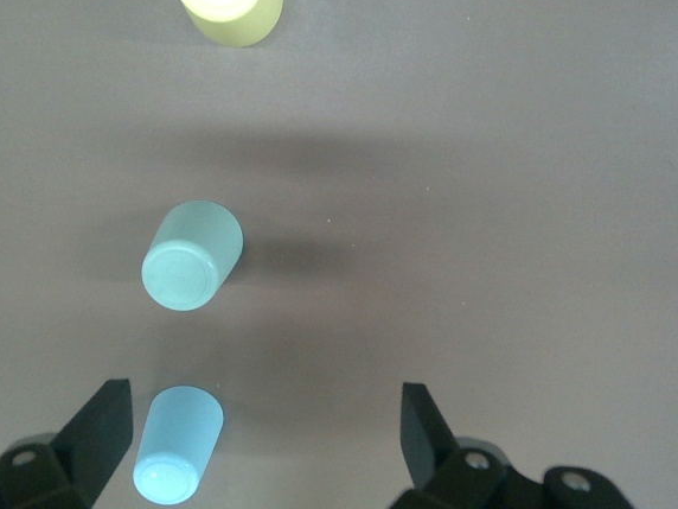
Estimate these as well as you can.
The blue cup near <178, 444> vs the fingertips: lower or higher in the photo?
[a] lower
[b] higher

[a]

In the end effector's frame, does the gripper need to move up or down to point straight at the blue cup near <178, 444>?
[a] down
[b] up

[a]

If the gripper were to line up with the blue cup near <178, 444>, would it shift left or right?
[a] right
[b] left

[b]

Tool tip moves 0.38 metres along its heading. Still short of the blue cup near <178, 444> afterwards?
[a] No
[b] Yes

[a]

